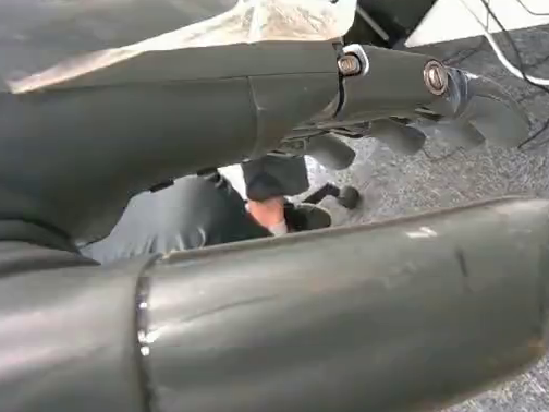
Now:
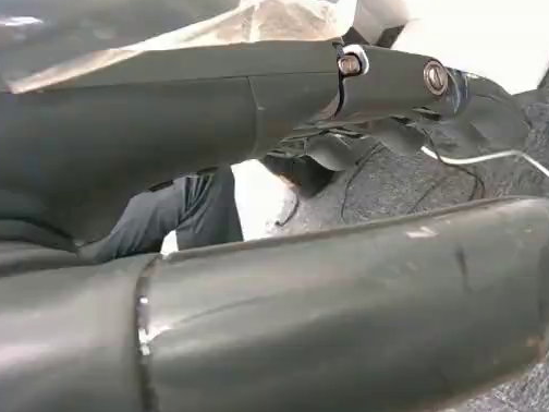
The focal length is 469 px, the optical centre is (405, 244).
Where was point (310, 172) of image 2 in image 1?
hidden
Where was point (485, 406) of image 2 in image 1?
hidden
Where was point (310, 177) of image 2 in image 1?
hidden
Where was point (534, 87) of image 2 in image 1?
out of view
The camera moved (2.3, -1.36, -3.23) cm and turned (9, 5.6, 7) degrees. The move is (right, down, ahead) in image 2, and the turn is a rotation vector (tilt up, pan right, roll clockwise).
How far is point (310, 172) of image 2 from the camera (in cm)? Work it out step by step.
In image 1: hidden, so can't triangulate
Estimated depth ≈ 148.5 cm
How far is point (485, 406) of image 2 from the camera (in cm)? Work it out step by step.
In image 1: hidden, so can't triangulate
Estimated depth ≈ 74.5 cm
